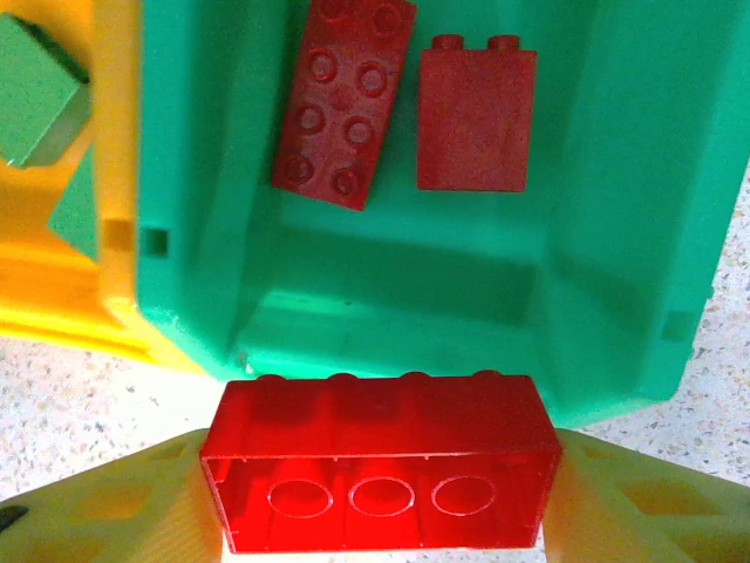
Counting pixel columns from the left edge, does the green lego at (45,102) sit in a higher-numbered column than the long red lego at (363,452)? no
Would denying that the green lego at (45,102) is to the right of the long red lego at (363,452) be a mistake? no
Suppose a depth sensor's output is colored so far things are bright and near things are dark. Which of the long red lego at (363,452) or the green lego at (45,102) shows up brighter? the green lego
